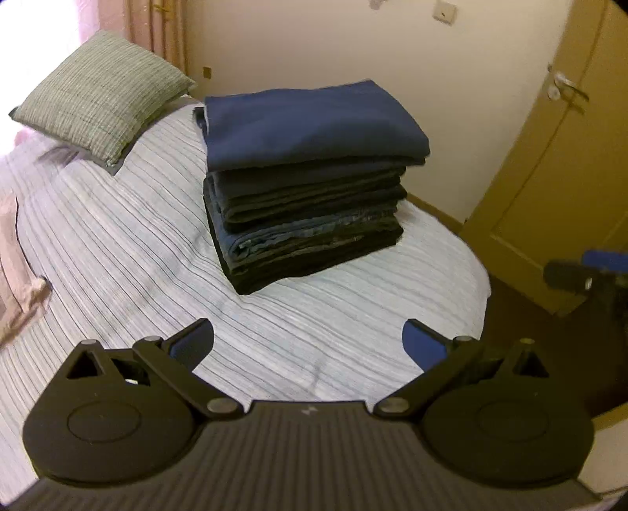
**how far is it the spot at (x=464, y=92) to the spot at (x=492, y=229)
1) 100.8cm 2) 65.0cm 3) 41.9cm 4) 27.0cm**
2

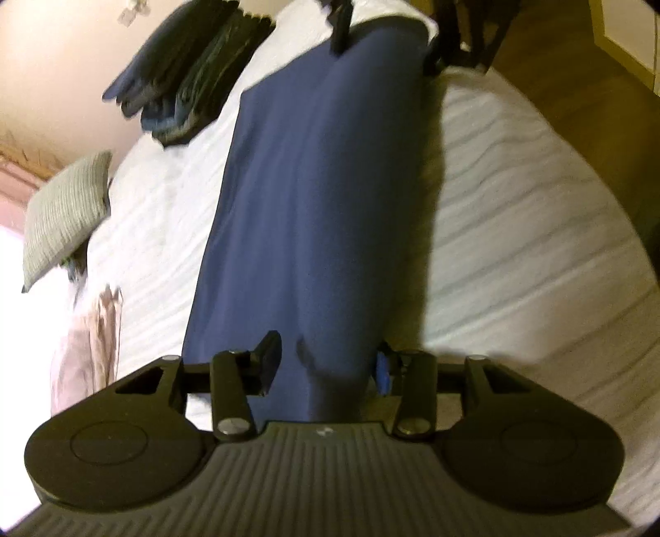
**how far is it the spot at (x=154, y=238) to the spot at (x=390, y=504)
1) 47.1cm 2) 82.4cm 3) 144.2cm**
1

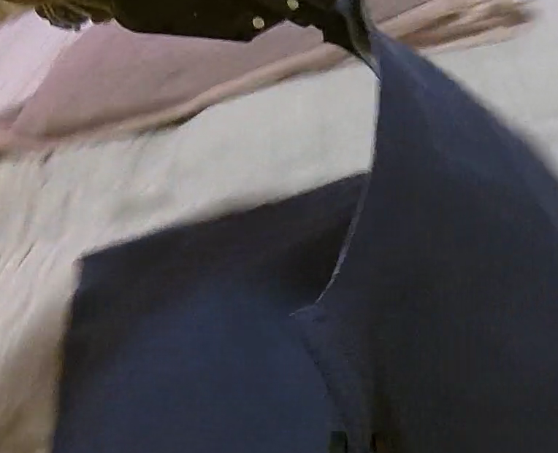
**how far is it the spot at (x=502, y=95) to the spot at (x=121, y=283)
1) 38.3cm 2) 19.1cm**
1

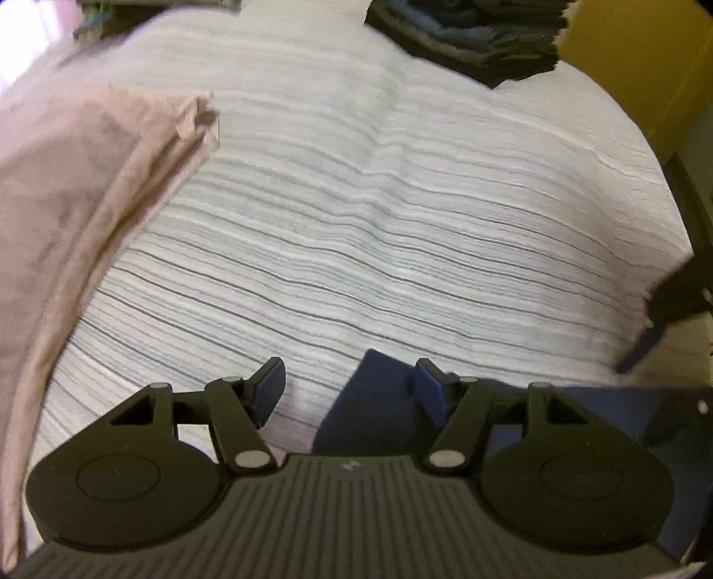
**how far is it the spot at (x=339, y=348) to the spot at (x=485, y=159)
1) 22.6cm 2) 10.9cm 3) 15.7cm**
1

